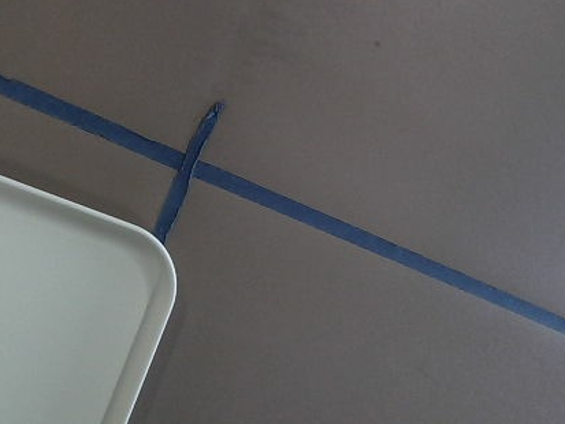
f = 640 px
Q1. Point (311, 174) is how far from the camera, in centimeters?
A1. 37.2 centimeters.

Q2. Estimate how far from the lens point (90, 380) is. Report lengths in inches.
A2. 13.1 inches.

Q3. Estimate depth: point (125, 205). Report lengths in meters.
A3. 0.335 meters.

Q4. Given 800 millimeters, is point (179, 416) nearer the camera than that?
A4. Yes.

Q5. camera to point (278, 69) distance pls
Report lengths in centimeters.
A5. 36.1 centimeters.

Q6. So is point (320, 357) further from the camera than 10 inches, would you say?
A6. Yes.

